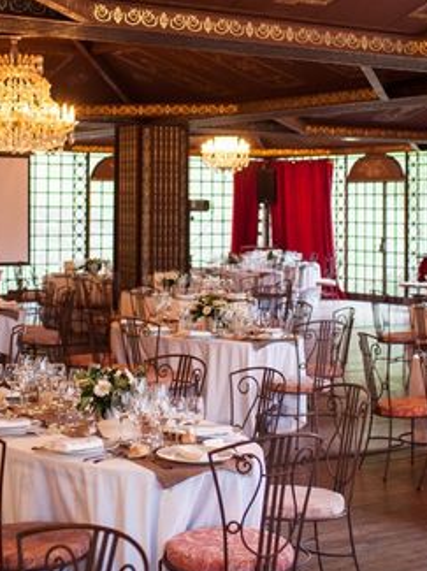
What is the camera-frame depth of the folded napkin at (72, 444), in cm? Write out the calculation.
Edge pixels: (40, 445), (104, 446)
True size across the view ~ 29.4 cm
Apparent size = sqrt((104 - 40)**2 + (446 - 445)**2) = 64 px
Focal length ~ 1120 px
Depth = focal length * true size / apparent size = 1120 * 29.4 / 64 = 514.5 cm
